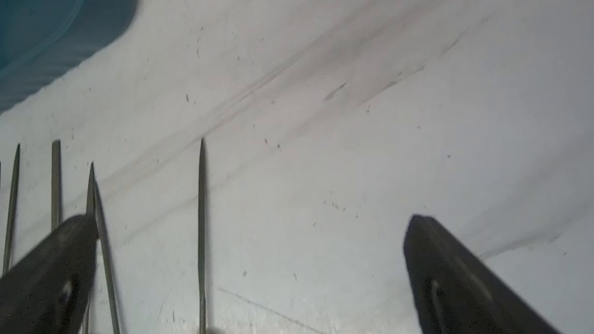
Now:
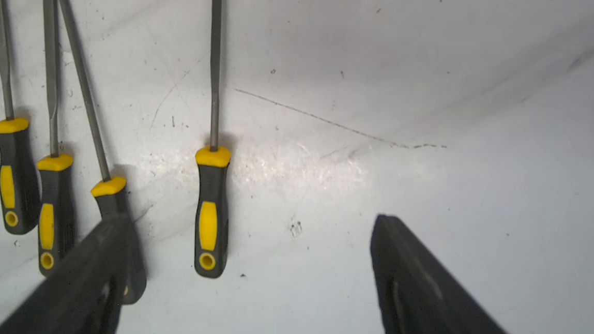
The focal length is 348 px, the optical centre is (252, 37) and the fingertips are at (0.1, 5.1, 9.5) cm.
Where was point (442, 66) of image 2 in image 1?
[367, 270]
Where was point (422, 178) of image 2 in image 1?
out of view
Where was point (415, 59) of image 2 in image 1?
[346, 264]
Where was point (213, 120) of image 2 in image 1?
[201, 316]
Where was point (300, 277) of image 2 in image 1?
out of view
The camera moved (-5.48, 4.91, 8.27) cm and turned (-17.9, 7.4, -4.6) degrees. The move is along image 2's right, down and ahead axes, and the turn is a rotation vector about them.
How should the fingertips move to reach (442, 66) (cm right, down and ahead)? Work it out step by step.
Match in image 1: (367, 270)
Lens distortion: small
With the camera's turn undone = (367, 270) rotated by (17.9, -7.4, 4.6) degrees = (295, 137)
Shift in x = 295 − 442 = -147 px
Pixels from centre = 295 − 252 = 43 px
Depth = (focal length × move right − pixels from centre × move ahead) ÷ shift = (348 × (-5.48) − 43 × 8.27) ÷ (-147) = (-1907.04 − 355.61) ÷ (-147) = -2262.65 ÷ (-147) = 15.4 cm
Right of the camera = (x − centre x) × depth ÷ focal length = (442 − 252) × 15.4 ÷ 348 = 8.4 cm
Down from the camera = (y − centre y) × depth ÷ focal length = (66 − 37) × 15.4 ÷ 348 = 1.3 cm
Offset = (right, down, depth) − fingertips = (8.4, 1.3, 15.4) − (0.1, 5.1, 9.5) = (8.3, -3.8, 5.9) cm
Is that point where the fingertips would close? no
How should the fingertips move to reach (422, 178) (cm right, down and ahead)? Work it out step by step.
Match in image 1: out of view, so can't triangulate
Depth by eye ≈ 16.0 cm
Right of the camera ≈ 7.9 cm
Down from the camera ≈ 6.1 cm
Offset = (right, down, depth) − fingertips = (7.9, 6.1, 16.0) − (0.1, 5.1, 9.5) = (7.8, 1.0, 6.5) cm
Is that point where the fingertips would close? no
